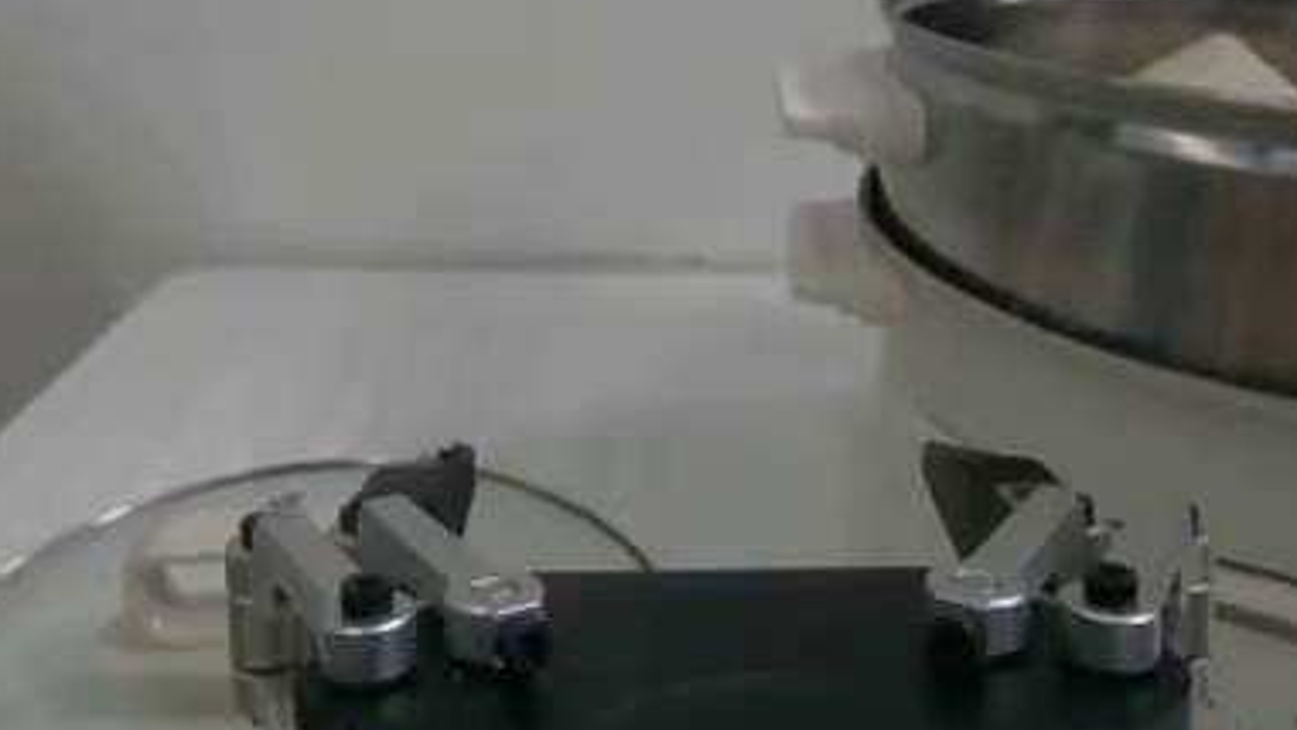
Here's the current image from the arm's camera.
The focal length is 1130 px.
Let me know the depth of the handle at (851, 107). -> 0.364 m
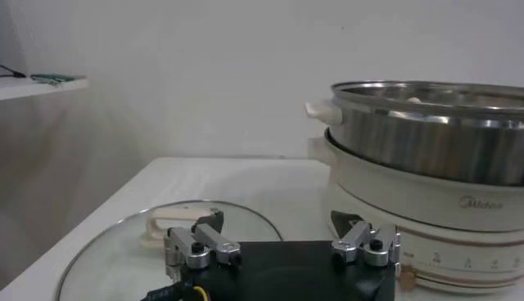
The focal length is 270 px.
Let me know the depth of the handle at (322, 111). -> 0.358 m
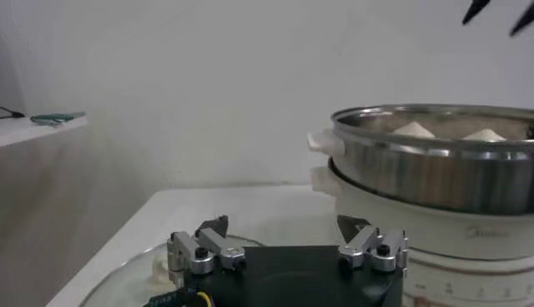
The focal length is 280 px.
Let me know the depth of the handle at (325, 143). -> 0.371 m
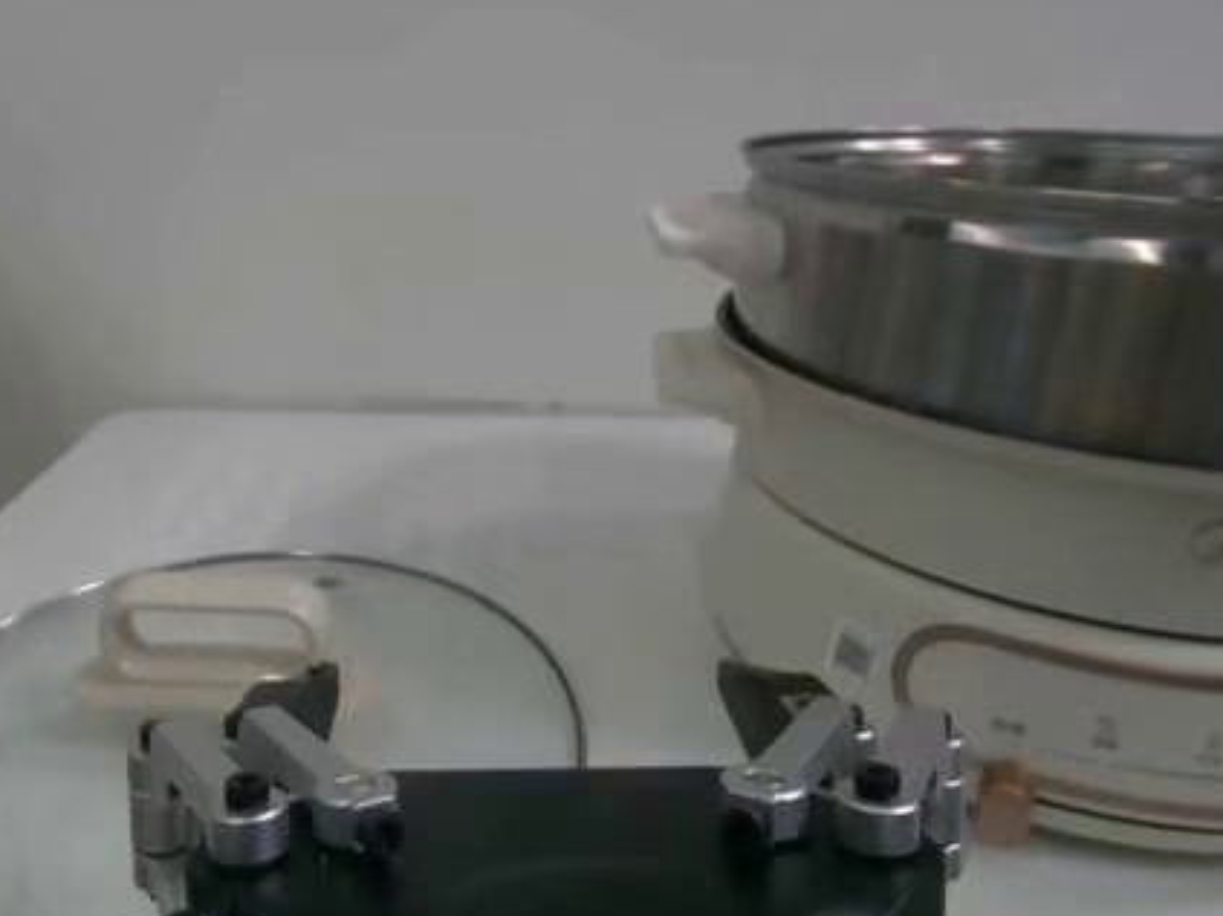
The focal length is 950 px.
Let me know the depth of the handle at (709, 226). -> 0.361 m
